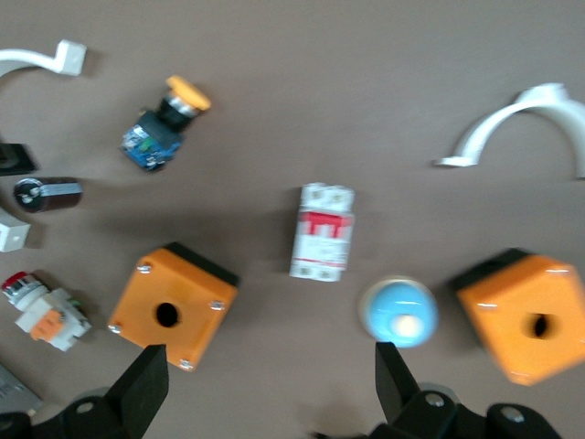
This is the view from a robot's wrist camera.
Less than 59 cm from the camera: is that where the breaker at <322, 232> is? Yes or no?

Yes

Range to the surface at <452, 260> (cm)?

It's roughly 33.0 cm from the lens.

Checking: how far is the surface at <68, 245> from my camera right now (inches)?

Around 13.5 in.

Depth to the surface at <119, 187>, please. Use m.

Close to 0.333 m.

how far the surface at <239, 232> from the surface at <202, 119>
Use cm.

Just about 10.9 cm.

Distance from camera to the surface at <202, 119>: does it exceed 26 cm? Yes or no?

Yes

